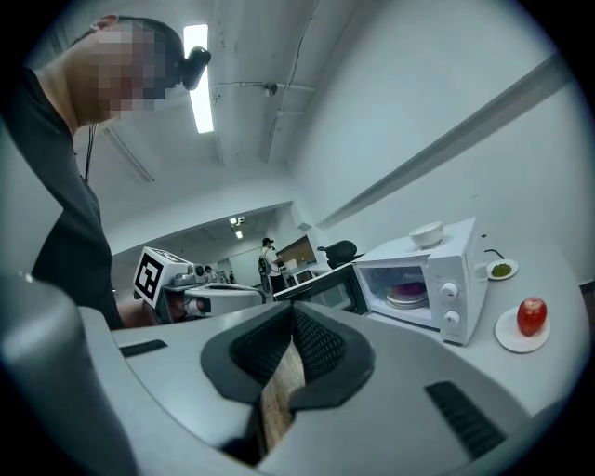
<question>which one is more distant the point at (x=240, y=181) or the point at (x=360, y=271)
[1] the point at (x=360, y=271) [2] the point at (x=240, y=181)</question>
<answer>[2]</answer>
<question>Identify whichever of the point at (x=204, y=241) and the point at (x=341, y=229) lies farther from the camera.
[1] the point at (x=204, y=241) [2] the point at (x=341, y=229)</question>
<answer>[1]</answer>
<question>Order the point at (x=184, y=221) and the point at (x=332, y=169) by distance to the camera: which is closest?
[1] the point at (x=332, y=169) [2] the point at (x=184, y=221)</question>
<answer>[1]</answer>
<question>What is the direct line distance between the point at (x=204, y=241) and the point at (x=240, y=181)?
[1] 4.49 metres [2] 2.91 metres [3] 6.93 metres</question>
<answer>[2]</answer>
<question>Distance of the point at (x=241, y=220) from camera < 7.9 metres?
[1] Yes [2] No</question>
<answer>[1]</answer>
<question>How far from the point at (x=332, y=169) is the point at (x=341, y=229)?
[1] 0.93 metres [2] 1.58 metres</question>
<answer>[1]</answer>
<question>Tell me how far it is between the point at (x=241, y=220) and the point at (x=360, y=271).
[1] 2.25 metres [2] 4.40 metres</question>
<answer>[2]</answer>
